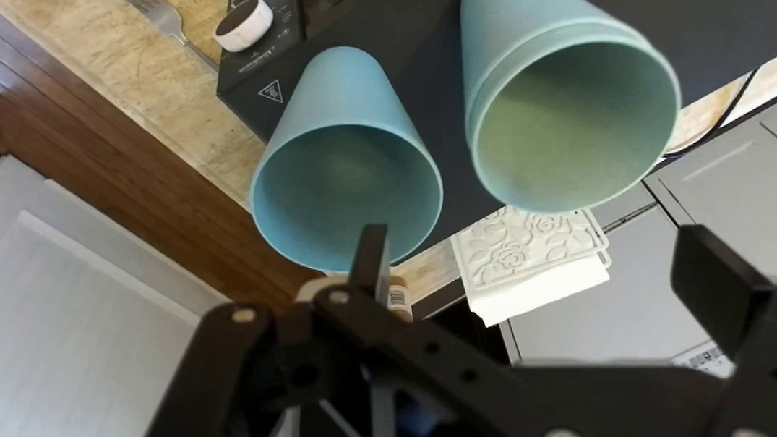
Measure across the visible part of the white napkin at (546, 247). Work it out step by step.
True size ≈ 16.1 cm
Edges: (462, 280), (599, 228)
Size in the image = √((599 − 462)² + (280 − 228)²) = 147 px
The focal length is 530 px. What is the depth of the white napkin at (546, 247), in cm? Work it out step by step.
Depth = focal length × true size / size in the image = 530 × 16.1 / 147 = 58.0 cm
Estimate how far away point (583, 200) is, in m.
0.242
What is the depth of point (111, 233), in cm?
170.2
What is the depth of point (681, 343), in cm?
139.9
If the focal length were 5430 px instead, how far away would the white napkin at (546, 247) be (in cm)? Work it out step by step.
Depth = focal length × true size / size in the image = 5430 × 16.1 / 147 = 594.7 cm
